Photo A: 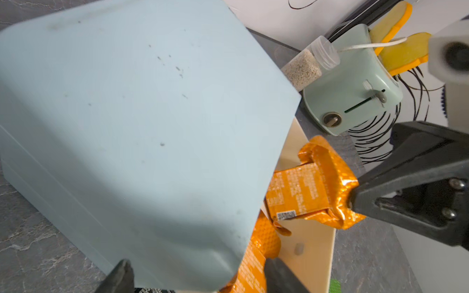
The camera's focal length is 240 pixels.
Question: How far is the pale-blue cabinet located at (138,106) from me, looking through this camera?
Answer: approximately 4.0 inches

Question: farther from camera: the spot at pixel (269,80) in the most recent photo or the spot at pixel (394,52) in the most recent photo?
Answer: the spot at pixel (394,52) in the most recent photo

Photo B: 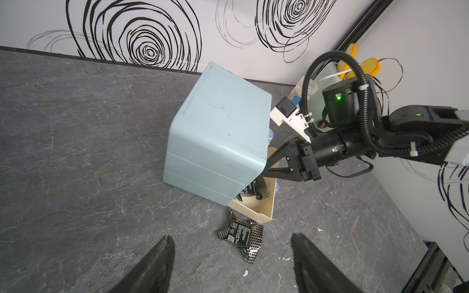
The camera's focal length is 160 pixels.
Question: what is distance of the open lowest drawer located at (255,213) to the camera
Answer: approximately 12.3 inches

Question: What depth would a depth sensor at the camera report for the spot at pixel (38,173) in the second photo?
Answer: approximately 10.0 inches

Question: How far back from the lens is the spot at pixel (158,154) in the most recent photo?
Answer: approximately 13.6 inches

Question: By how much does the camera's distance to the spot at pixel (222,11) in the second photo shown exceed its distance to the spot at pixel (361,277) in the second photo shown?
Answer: approximately 3.9 inches

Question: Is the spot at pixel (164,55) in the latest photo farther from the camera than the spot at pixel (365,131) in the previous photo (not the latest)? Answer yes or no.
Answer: no

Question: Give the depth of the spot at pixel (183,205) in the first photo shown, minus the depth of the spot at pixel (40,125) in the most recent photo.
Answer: -7.5 inches

